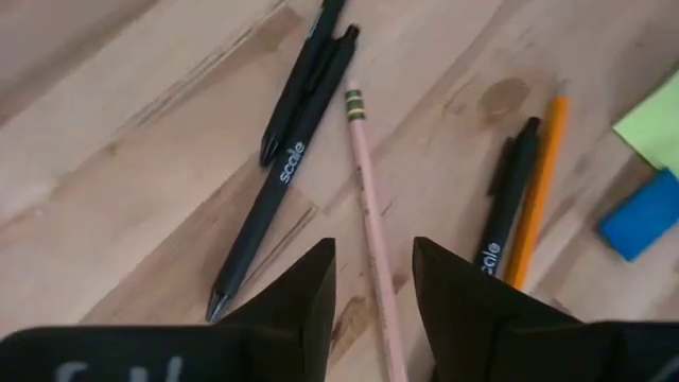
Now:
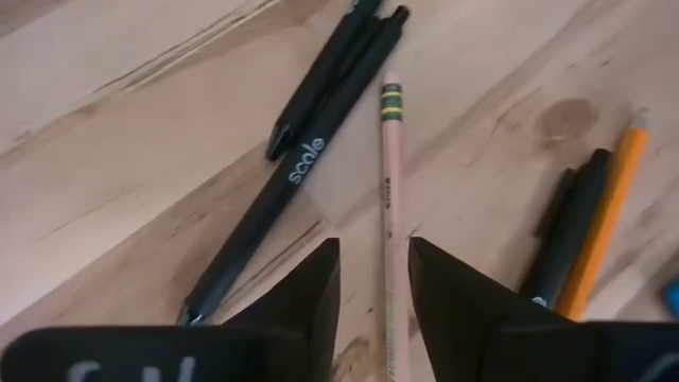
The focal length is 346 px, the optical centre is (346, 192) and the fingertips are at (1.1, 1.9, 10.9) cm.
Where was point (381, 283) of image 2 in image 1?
[366, 251]
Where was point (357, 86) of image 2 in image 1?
[324, 97]
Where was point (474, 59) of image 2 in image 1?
[420, 58]
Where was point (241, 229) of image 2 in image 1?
[248, 224]
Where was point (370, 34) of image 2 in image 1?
[330, 51]
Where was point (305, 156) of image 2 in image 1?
[290, 159]
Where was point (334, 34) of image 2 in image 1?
[300, 57]
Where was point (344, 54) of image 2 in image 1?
[310, 72]
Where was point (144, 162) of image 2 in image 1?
[163, 184]
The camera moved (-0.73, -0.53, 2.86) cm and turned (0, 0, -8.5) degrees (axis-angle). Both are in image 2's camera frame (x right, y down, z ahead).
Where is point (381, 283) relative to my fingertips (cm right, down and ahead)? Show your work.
Same point in image 1: (366, 251)
Lens distortion: small
With the camera's turn undone = (366, 251) rotated by (0, 0, 8.5) degrees = (357, 253)
Disparity in y = 253 − 283 = -30 px
Pixels from centre = 253 − 192 = 61 px
Depth = (focal length × move down − pixels from centre × move ahead) ÷ disparity = (346 × (-0.53) − 61 × 2.86) ÷ (-30) = (-183.38 − 174.46) ÷ (-30) = -357.84 ÷ (-30) = 11.9 cm
Right of the camera = (x − centre x) × depth ÷ focal length = (381 − 346) × 11.9 ÷ 346 = 1.2 cm
Down from the camera = (y − centre y) × depth ÷ focal length = (283 − 192) × 11.9 ÷ 346 = 3.1 cm
Offset = (right, down, depth) − fingertips = (1.2, 3.1, 11.9) − (1.1, 1.9, 10.9) = (0.1, 1.2, 1.0) cm
Between the fingers? maybe
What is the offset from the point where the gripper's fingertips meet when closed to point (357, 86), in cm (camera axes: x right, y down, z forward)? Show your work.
Same point in image 1: (324, 97)
Lens distortion: small
With the camera's turn undone = (324, 97) rotated by (0, 0, 8.5) degrees = (338, 95)
Disparity in x = 338 − 357 = -19 px
Pixels from centre = 338 − 346 = -8 px
Depth = (focal length × move right − pixels from centre × move ahead) ÷ disparity = (346 × (-0.73) − (-8) × 2.86) ÷ (-19) = (-252.58 − (-22.88)) ÷ (-19) = -229.7 ÷ (-19) = 12.1 cm
Right of the camera = (x − centre x) × depth ÷ focal length = (357 − 346) × 12.1 ÷ 346 = 0.4 cm
Down from the camera = (y − centre y) × depth ÷ focal length = (86 − 192) × 12.1 ÷ 346 = -3.7 cm
Offset = (right, down, depth) − fingertips = (0.4, -3.7, 12.1) − (1.1, 1.9, 10.9) = (-0.7, -5.6, 1.2) cm
Between the fingers? no
